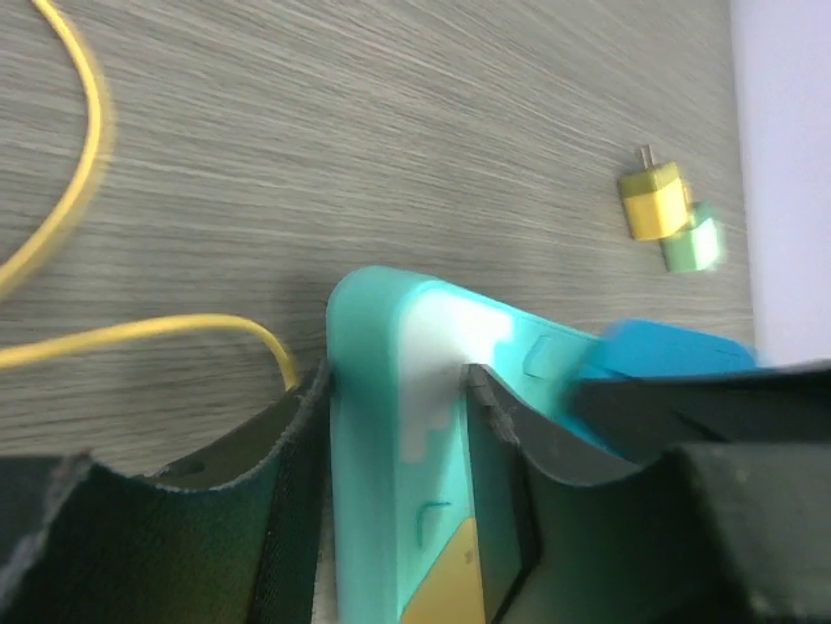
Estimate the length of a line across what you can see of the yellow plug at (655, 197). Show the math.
Physical span ≈ 6.1 cm
Opposite edges: (641, 147), (666, 236)
Span in the image = √((666 - 641)² + (236 - 147)²) = 92 px
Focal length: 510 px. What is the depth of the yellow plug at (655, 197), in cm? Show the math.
Depth = focal length × physical span / span in the image = 510 × 6.1 / 92 = 33.8 cm
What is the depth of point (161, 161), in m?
0.15
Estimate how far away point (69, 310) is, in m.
0.13
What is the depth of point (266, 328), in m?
0.17
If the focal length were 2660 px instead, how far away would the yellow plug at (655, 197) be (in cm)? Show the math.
Depth = focal length × physical span / span in the image = 2660 × 6.1 / 92 = 176.4 cm
